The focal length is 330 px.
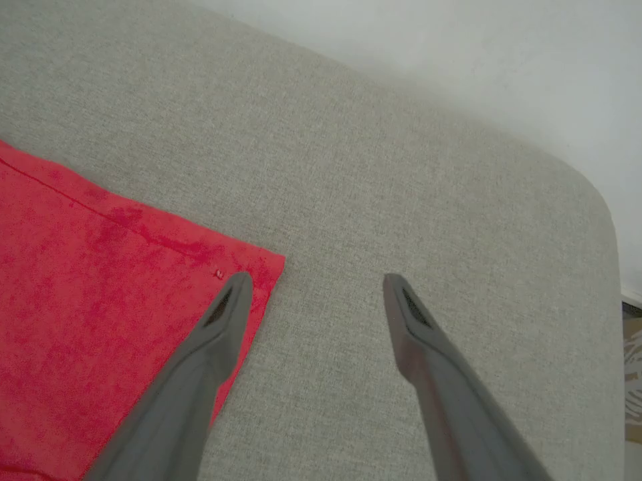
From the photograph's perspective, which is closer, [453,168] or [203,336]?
[203,336]

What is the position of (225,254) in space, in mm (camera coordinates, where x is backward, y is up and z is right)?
(-204, -9, -59)

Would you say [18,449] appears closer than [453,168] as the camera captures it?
Yes

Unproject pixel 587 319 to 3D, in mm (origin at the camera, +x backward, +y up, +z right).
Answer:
(-263, -65, 218)

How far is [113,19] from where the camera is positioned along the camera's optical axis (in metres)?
0.260

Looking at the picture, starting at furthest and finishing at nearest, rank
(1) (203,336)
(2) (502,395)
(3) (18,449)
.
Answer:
(2) (502,395) > (3) (18,449) > (1) (203,336)

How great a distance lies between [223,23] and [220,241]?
21.1cm

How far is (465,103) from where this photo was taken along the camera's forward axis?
0.408 m

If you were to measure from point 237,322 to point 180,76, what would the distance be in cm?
23.6

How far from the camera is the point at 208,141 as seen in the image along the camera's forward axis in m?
0.234

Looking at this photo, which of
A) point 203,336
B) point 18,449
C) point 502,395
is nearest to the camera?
point 203,336

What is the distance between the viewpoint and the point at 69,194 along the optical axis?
0.649ft

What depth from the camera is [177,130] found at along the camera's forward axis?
0.231 meters

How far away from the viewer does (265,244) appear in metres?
0.217

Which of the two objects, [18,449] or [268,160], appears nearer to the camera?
[18,449]

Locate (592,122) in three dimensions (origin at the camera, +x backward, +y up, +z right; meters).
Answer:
(-0.371, 0.137, 0.315)

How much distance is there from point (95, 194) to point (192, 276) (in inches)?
3.20

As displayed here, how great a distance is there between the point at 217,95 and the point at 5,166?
5.67 inches

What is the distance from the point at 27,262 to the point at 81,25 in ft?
0.652

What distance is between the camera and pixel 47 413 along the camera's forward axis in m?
0.161

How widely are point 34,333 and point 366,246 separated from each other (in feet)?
0.661

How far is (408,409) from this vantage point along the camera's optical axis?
20.4 cm

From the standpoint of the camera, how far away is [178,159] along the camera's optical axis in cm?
22.3
